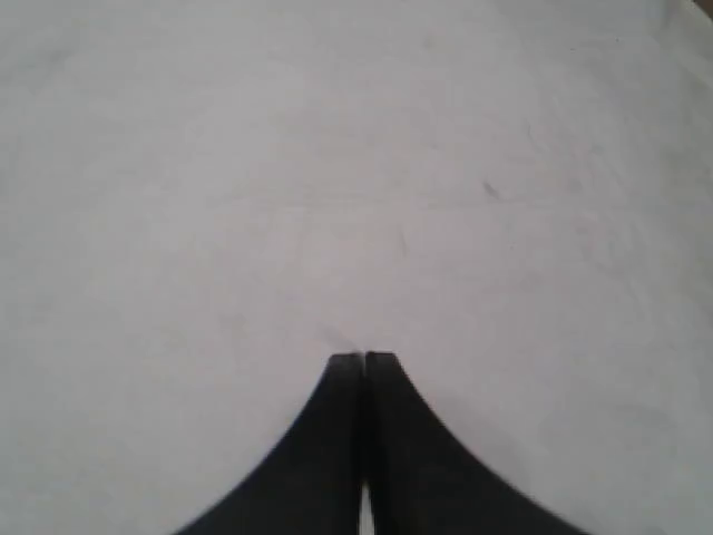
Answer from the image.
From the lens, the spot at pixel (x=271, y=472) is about 3 in away.
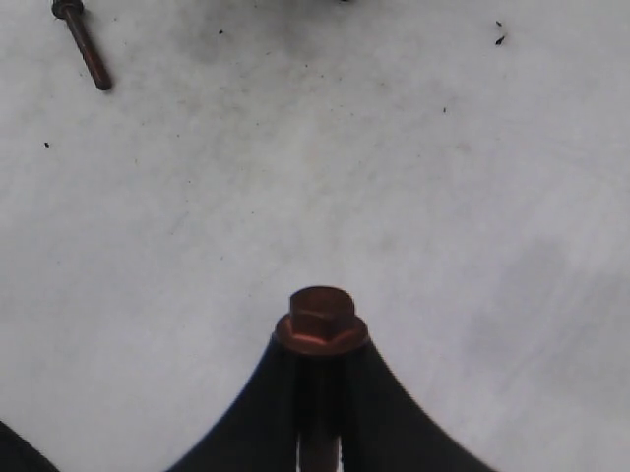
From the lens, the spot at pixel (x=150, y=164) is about 12 in away.
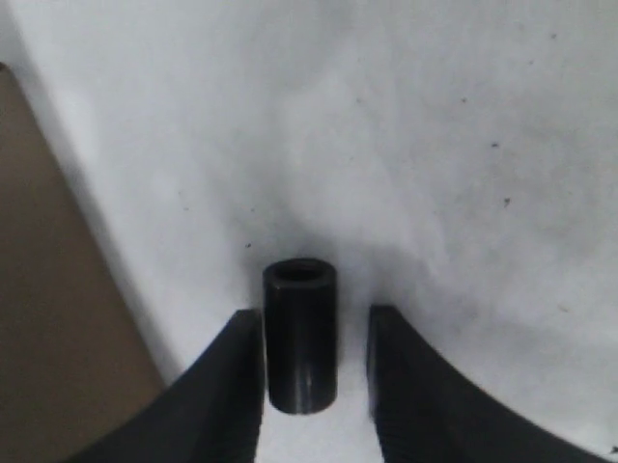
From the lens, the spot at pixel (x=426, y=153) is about 4 in away.
